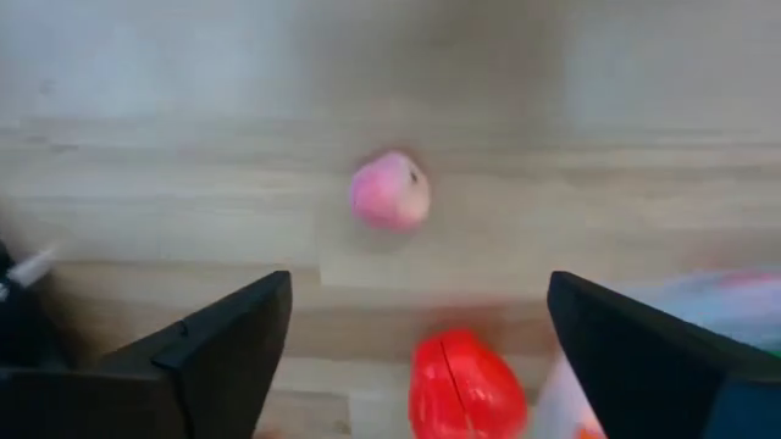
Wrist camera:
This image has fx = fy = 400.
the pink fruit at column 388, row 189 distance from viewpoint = 6.2 in.
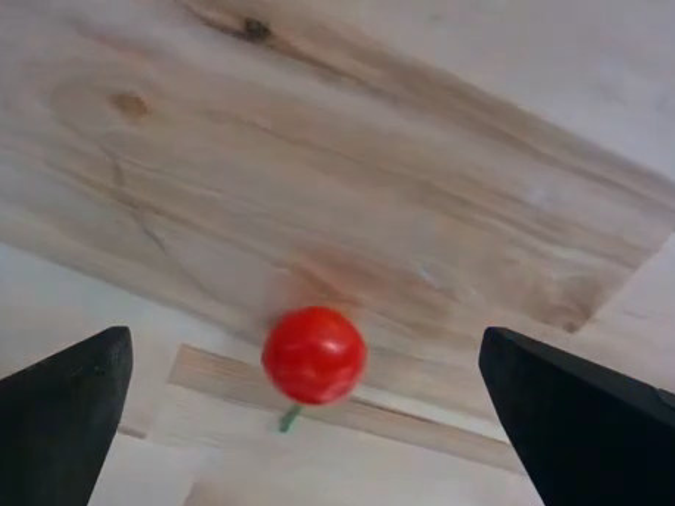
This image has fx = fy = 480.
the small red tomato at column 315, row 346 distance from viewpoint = 4.3 in.
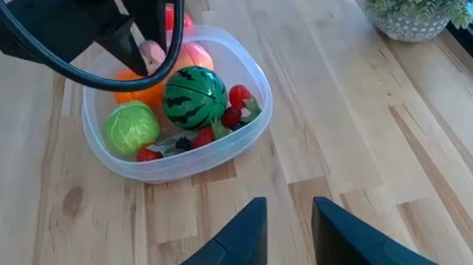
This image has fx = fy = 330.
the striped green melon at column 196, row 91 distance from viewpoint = 11.4 in.
